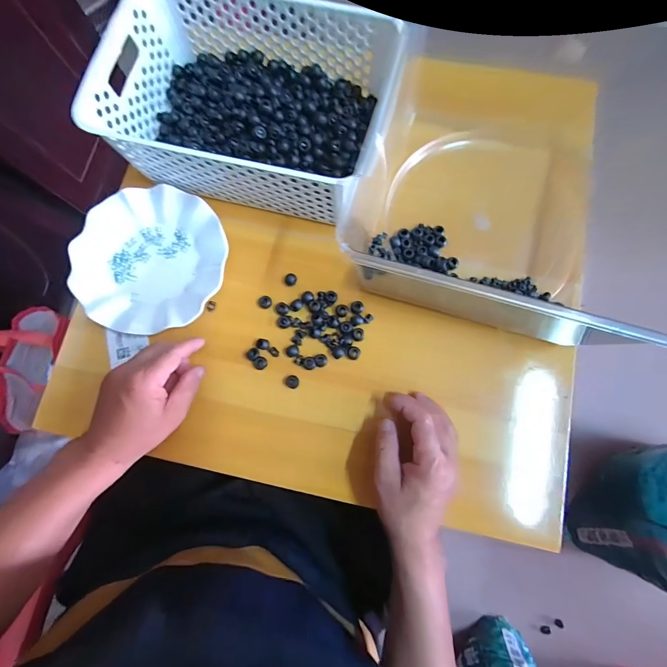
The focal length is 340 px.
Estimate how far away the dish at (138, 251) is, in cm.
41.8
